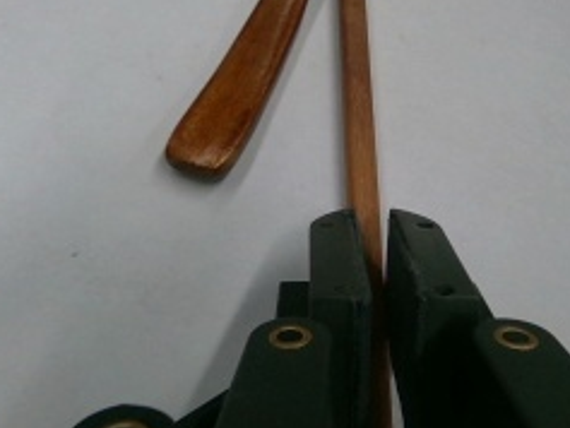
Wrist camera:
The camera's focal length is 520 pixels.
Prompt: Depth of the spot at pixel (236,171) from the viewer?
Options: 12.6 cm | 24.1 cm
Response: 12.6 cm

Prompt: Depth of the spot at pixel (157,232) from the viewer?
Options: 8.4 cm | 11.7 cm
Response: 11.7 cm

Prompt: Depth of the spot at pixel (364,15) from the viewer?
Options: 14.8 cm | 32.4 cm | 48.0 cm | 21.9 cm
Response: 14.8 cm

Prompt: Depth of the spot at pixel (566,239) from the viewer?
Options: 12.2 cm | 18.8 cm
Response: 12.2 cm

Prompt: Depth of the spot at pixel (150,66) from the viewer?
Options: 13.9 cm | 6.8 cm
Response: 13.9 cm

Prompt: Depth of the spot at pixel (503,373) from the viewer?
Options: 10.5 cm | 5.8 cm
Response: 5.8 cm

